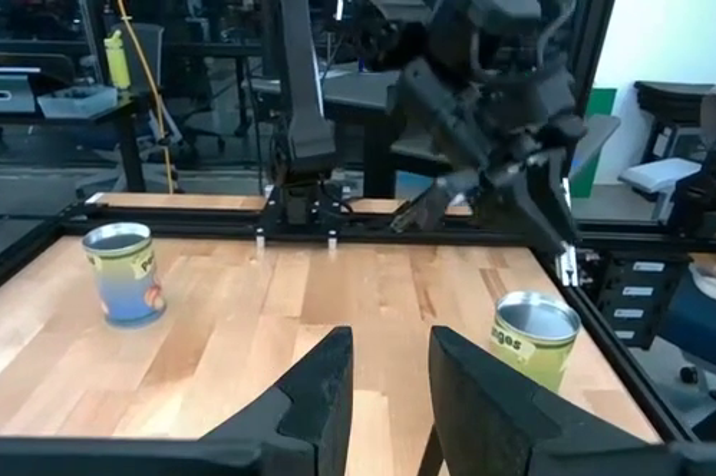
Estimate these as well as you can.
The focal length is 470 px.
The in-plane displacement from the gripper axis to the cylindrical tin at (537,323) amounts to 146mm right and 121mm down.
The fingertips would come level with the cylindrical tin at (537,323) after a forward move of 244mm.
